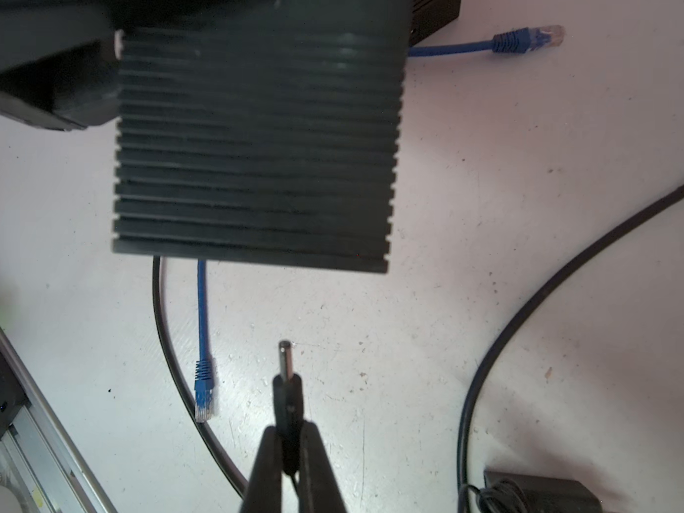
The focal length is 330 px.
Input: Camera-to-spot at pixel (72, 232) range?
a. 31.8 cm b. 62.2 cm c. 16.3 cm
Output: a.
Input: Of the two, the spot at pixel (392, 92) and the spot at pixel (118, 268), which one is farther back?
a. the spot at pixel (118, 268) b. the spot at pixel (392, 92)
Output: a.
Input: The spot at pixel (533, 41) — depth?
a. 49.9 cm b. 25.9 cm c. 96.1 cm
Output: b.
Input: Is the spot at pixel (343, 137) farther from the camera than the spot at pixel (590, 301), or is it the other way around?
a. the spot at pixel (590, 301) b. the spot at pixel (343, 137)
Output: a.
